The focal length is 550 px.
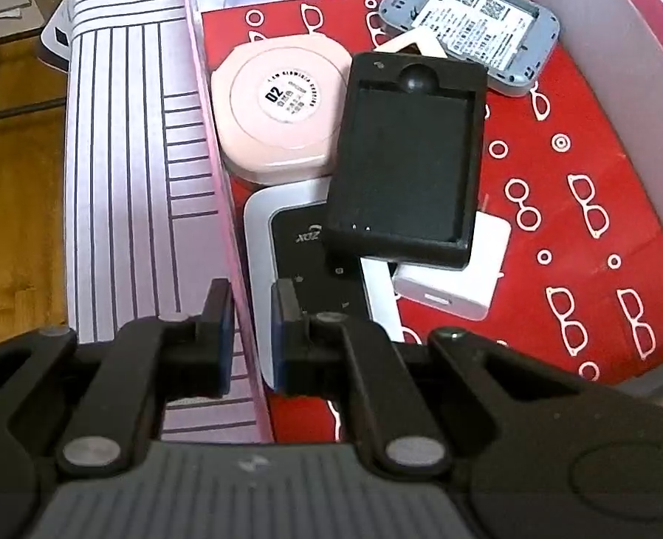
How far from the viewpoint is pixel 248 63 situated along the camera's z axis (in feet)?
0.843

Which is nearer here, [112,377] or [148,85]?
[112,377]

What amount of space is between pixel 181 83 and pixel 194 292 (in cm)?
12.4

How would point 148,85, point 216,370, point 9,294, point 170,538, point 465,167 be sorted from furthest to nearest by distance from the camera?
point 9,294, point 148,85, point 465,167, point 216,370, point 170,538

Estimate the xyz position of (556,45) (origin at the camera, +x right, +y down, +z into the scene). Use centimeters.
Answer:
(13.7, -12.4, 28.6)

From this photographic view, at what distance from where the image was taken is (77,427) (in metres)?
0.064

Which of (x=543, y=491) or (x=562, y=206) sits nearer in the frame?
(x=543, y=491)

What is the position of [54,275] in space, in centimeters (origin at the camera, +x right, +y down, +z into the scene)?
(-52.3, 2.6, 95.9)

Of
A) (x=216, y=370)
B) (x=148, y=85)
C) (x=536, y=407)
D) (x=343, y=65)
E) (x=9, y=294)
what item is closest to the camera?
(x=536, y=407)

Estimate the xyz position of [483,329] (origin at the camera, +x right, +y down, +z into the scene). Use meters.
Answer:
(0.069, 0.029, 0.241)

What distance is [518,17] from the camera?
0.282 metres

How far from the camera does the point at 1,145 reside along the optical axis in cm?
103.6

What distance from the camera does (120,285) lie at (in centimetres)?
25.6

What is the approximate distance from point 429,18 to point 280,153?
127 millimetres

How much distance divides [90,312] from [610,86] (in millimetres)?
294

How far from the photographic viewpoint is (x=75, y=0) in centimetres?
31.4

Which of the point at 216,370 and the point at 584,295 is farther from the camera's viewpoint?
the point at 584,295

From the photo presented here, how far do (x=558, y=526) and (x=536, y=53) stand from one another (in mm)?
274

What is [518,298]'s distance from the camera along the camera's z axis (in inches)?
9.69

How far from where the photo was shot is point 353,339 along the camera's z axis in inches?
3.97

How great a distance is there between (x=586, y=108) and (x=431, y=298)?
0.465 feet

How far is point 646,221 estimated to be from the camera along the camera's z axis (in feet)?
0.823

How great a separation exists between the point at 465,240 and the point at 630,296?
3.89 inches
